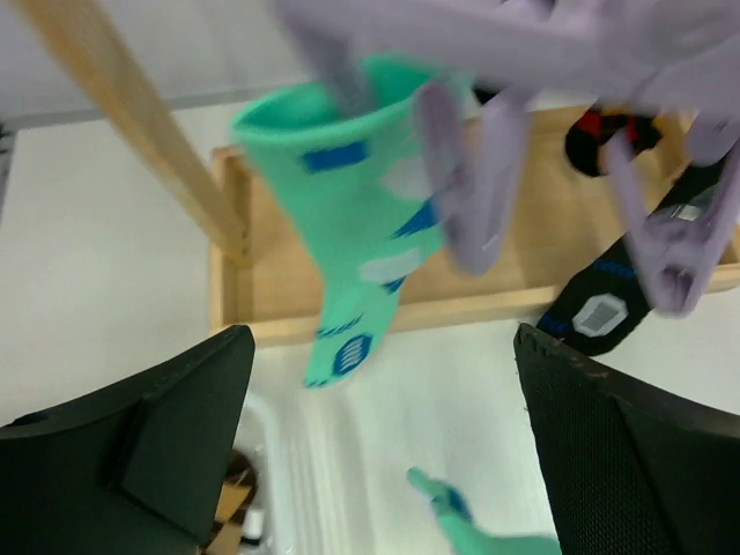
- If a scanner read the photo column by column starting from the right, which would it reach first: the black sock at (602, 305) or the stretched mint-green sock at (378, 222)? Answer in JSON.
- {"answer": "the black sock"}
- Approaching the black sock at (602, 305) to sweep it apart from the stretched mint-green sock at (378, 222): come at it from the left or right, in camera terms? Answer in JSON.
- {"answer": "left"}
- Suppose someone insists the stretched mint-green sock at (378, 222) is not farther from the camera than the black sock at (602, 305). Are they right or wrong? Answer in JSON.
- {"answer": "right"}
